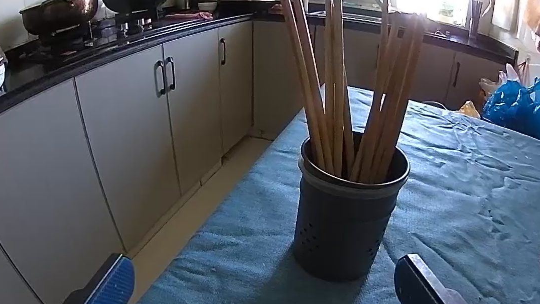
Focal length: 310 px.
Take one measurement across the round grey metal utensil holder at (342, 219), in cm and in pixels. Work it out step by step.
Real span ≈ 6.8 cm
Edges: (298, 207), (389, 217)
Span in pixels = √((389 - 298)² + (217 - 207)²) = 92 px
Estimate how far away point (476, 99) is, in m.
1.280
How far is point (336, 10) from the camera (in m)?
0.233
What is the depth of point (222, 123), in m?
1.562
